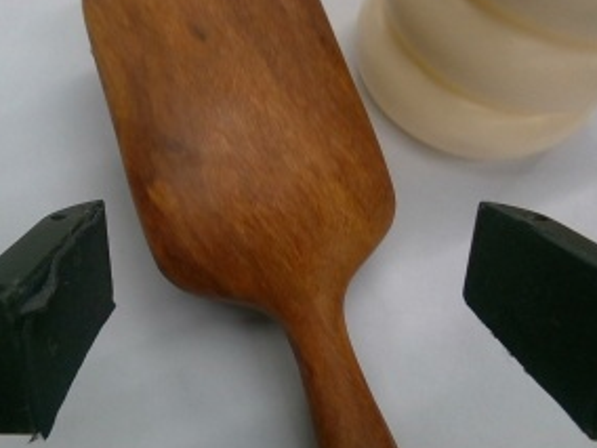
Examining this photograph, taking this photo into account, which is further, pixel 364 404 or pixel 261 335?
pixel 261 335

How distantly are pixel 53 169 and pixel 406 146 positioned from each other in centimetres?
14.7

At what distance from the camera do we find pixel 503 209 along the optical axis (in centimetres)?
9.9

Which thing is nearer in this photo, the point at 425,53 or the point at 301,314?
the point at 301,314

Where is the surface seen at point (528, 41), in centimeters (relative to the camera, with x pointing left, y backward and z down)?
(-6.9, -14.6, -5.5)

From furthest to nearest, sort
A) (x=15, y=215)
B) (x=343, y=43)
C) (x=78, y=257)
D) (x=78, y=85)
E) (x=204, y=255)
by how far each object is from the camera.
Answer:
(x=343, y=43) > (x=78, y=85) > (x=15, y=215) > (x=204, y=255) > (x=78, y=257)

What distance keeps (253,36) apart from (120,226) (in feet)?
0.28

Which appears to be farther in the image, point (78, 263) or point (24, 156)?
point (24, 156)

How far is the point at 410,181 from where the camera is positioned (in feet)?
0.65

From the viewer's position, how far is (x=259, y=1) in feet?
0.50

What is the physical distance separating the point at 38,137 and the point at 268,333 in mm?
121

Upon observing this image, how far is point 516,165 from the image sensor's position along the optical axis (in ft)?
0.69

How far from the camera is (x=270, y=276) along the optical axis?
0.14 m

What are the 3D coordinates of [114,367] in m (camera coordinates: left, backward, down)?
(0.062, -0.149, 0.049)

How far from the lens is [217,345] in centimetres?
15.8

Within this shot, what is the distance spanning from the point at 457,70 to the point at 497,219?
83mm

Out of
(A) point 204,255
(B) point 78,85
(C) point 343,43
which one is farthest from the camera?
(C) point 343,43

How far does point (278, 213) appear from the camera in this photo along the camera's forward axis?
0.14 m

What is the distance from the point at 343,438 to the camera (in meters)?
0.13

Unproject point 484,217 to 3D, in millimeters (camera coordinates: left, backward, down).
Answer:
(-39, -101, -1)

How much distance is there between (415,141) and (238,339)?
0.11 m

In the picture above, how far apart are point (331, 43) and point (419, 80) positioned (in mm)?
38

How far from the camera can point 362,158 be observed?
0.15 m
